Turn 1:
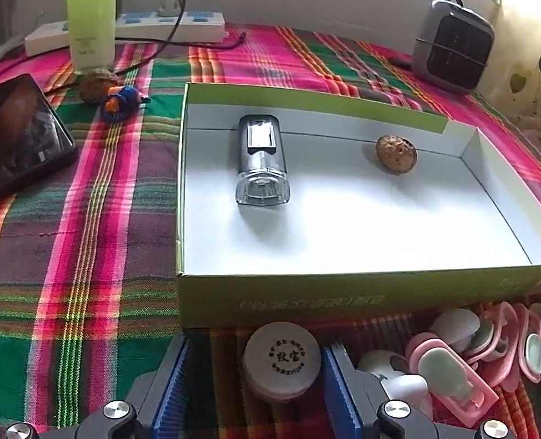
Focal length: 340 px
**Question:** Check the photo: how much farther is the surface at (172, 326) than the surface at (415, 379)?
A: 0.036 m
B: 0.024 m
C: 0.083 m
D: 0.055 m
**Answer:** B

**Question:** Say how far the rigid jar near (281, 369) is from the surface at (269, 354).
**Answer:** 0.007 m.

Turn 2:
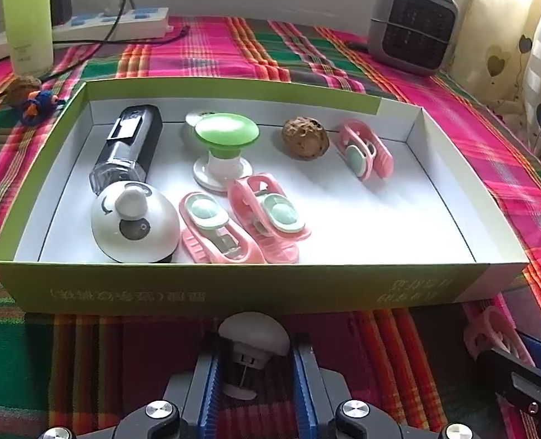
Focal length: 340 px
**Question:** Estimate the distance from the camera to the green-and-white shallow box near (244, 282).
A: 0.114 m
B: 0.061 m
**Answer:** A

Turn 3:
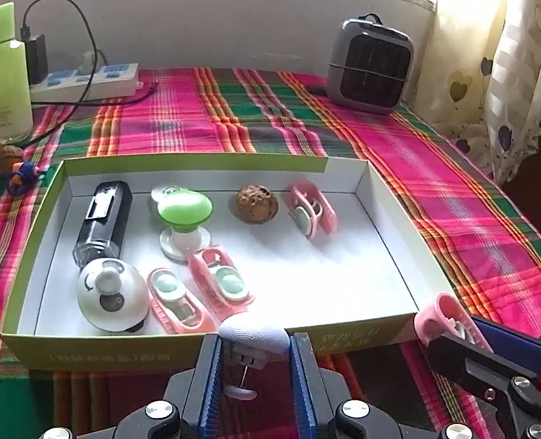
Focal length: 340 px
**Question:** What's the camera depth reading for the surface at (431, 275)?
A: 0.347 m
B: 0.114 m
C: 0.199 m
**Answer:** C

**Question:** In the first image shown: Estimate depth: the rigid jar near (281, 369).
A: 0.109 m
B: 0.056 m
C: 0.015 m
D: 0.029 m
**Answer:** A

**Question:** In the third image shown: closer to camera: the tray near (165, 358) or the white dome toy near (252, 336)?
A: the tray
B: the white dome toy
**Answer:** B

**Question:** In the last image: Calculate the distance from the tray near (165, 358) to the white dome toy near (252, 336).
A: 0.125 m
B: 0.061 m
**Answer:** B

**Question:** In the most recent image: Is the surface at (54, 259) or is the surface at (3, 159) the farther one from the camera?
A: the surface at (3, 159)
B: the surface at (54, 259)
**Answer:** A

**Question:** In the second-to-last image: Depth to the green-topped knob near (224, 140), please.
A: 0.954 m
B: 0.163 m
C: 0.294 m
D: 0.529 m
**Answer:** B

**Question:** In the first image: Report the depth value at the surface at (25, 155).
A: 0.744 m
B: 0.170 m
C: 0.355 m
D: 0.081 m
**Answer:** B

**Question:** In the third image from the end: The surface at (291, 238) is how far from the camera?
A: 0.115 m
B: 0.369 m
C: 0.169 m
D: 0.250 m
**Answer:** C

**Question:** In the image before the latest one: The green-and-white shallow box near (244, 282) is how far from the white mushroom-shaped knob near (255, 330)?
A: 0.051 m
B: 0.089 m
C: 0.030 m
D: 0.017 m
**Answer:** D

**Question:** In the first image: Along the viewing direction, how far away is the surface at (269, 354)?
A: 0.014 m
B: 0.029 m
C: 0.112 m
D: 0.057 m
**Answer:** C

